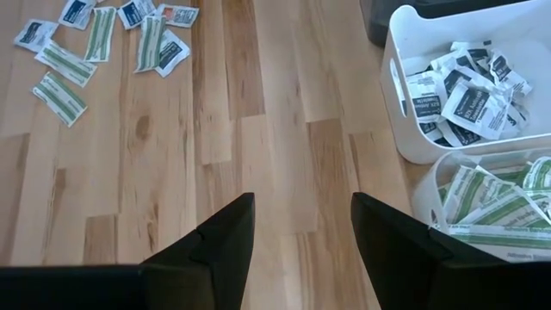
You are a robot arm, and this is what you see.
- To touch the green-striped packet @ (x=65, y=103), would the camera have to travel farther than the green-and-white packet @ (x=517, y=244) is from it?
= yes
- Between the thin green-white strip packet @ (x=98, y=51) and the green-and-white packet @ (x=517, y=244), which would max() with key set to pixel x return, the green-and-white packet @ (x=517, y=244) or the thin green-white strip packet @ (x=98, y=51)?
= the green-and-white packet
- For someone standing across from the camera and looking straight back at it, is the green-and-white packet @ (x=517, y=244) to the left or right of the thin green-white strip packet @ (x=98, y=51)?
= left
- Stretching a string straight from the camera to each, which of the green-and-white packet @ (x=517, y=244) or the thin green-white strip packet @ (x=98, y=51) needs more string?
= the thin green-white strip packet
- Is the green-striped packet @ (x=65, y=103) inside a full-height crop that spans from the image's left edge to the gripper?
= yes
